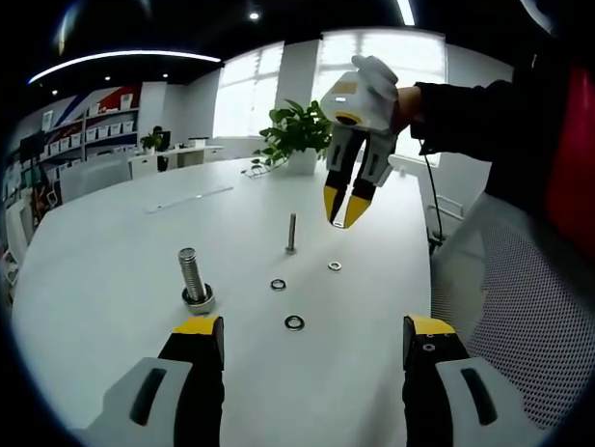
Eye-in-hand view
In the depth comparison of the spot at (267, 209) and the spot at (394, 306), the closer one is the spot at (394, 306).
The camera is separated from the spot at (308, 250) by thirty-two centimetres.
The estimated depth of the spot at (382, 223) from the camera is forty-seven centimetres.
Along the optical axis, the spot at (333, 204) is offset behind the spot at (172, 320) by nine centimetres.
